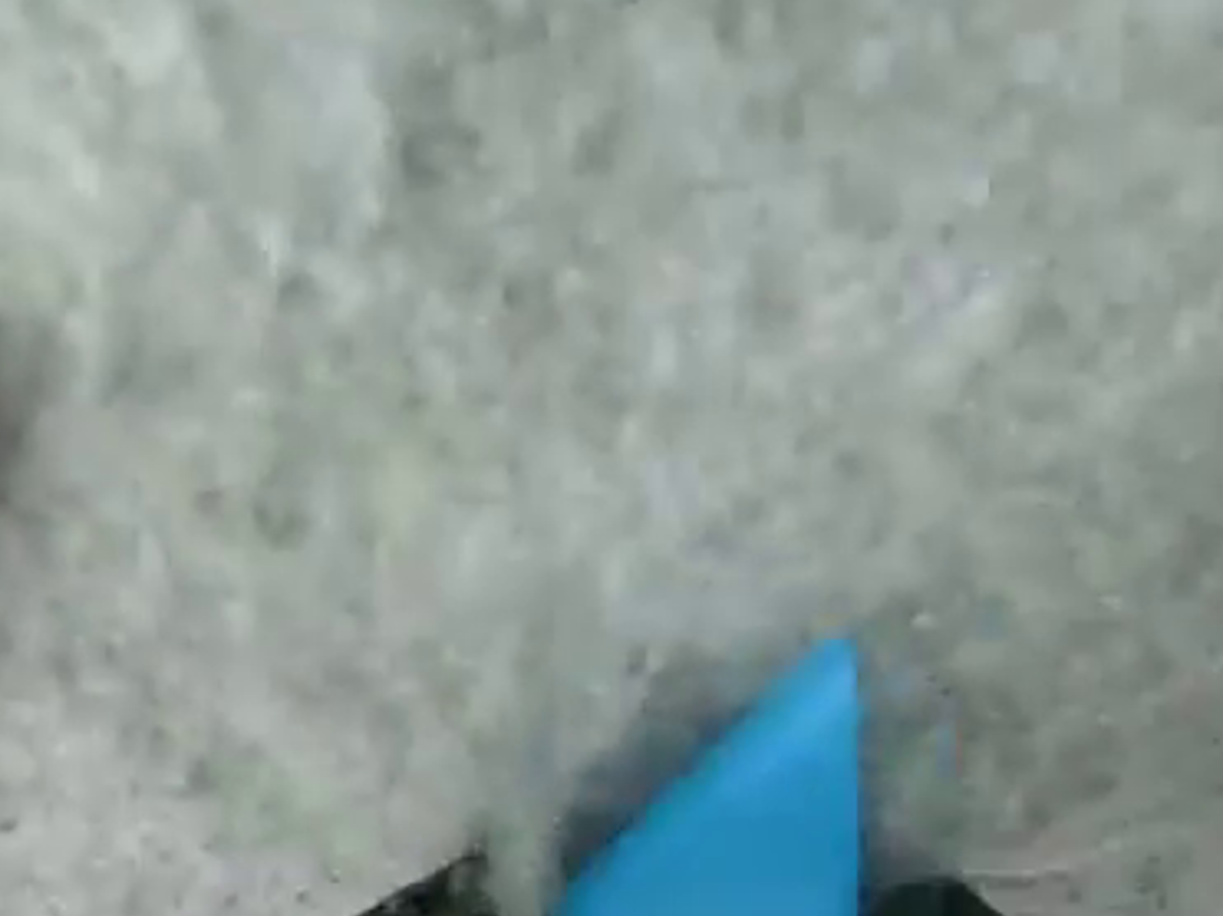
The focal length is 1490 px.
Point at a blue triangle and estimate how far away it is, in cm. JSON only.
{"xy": [736, 887], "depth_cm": 11.3}
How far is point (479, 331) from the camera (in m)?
0.10
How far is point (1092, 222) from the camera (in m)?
0.10
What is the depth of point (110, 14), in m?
0.09
